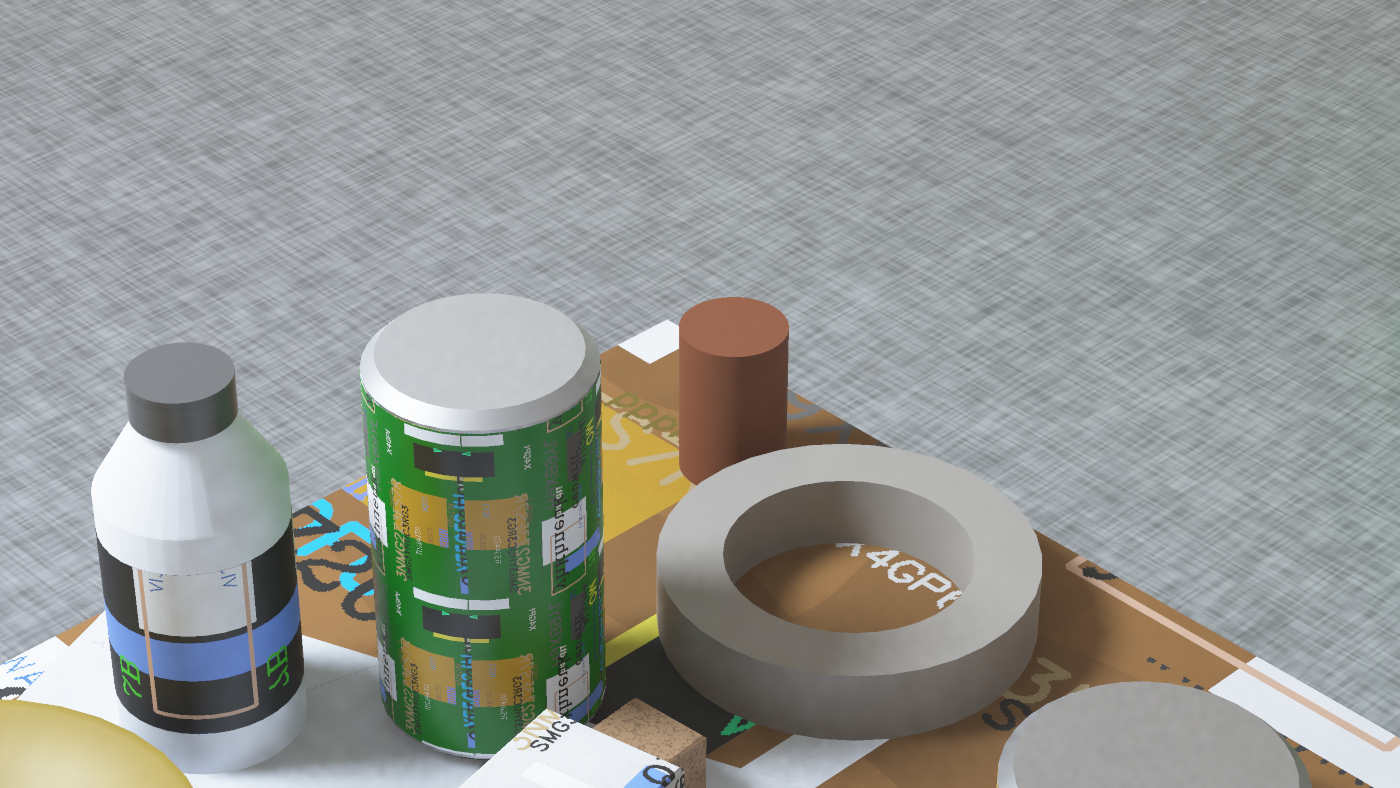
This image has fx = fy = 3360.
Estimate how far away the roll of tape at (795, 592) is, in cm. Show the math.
Actual size ≈ 11.3 cm
Opposite edges: (657, 592), (1040, 592)
Size in the image = 1040 - 657 = 383 px
Distance = focal length * actual size / size in the image = 3360 * 11.3 / 383 = 99.1 cm
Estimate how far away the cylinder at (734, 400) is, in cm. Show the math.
Actual size ≈ 5.3 cm
Opposite edges: (734, 297), (734, 463)
Size in the image = 463 - 297 = 166 px
Distance = focal length * actual size / size in the image = 3360 * 5.3 / 166 = 107.3 cm
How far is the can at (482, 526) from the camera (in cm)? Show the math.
Actual size ≈ 6.5 cm
Opposite edges: (370, 533), (602, 519)
Size in the image = sqrt((602 - 370)^2 + (533 - 519)^2) = 232 px
Distance = focal length * actual size / size in the image = 3360 * 6.5 / 232 = 94.1 cm
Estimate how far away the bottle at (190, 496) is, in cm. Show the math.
Actual size ≈ 12.7 cm
Opposite edges: (177, 343), (216, 773)
Size in the image = sqrt((216 - 177)^2 + (773 - 343)^2) = 432 px
Distance = focal length * actual size / size in the image = 3360 * 12.7 / 432 = 98.8 cm
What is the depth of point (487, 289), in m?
2.54
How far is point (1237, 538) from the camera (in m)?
2.28
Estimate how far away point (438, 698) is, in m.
0.95
